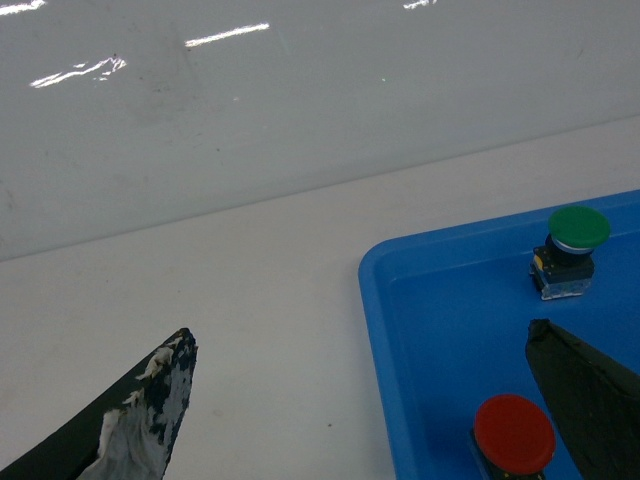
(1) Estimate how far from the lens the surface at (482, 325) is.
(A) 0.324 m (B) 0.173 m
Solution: A
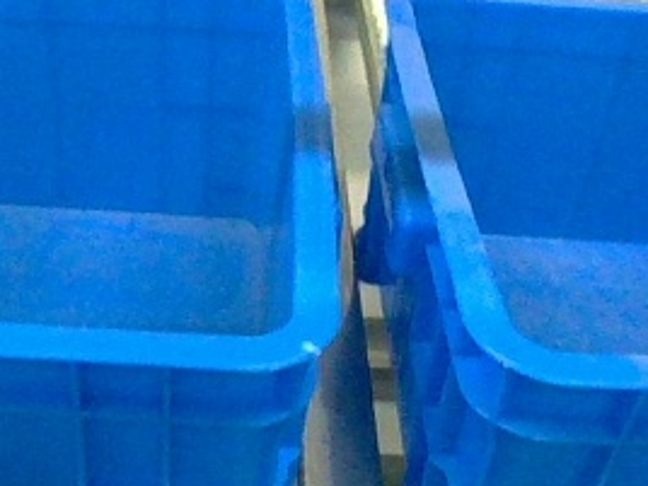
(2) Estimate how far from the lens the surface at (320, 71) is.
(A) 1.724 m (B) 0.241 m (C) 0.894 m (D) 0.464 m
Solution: D
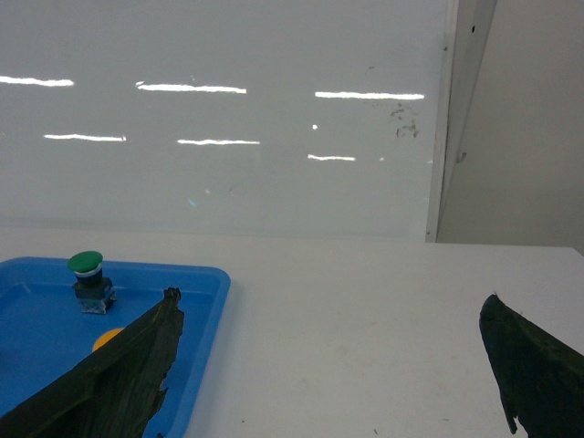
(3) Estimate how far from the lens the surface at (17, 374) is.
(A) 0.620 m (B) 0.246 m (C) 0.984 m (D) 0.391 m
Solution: D
